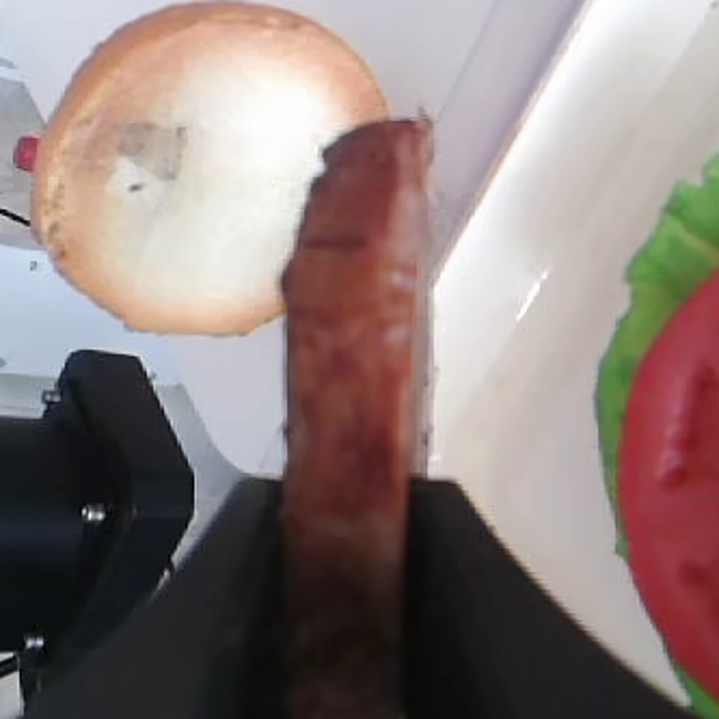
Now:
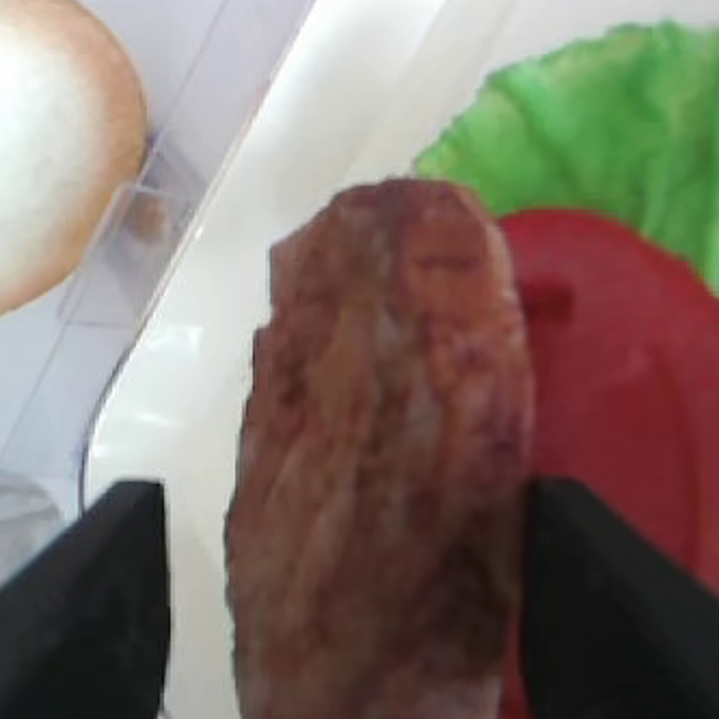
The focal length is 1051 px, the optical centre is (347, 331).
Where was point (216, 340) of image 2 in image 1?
[473, 347]
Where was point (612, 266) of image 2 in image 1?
out of view
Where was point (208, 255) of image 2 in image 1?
[468, 266]
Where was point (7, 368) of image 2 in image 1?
[247, 379]
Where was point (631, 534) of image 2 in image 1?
on the gripper
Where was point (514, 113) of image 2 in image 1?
out of view
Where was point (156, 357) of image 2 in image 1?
hidden
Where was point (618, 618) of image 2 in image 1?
on the gripper
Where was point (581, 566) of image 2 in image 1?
on the gripper
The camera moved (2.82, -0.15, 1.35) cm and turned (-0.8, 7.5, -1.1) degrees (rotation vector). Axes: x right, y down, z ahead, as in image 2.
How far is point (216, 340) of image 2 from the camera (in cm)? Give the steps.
Match in image 1: (473, 347)
Lens distortion: small
With the camera's turn undone = (473, 347) rotated by (0.8, -7.5, 1.1) degrees = (335, 333)
Parallax in x = 335 − 216 = 119 px
Pixels from centre = 335 − 347 = -12 px
Depth = (focal length × move right − pixels from centre × move ahead) / parallax = (1051 × 2.82 − (-12) × 1.35) / 119 = (2963.82 − (-16.2)) / 119 = 2980.02 / 119 = 25.0 cm
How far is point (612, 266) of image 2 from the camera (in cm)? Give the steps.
Match in image 1: out of view, so can't triangulate
Depth by eye ≈ 14.7 cm
